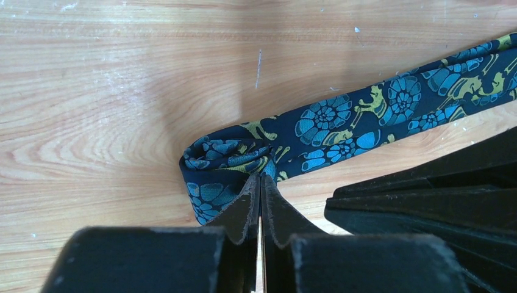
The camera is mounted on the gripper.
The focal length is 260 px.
(1) How distant is the blue-patterned fabric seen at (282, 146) from the gripper fingertips? Tell me briefly.
Solution: About 3.1 centimetres from the blue-patterned fabric.
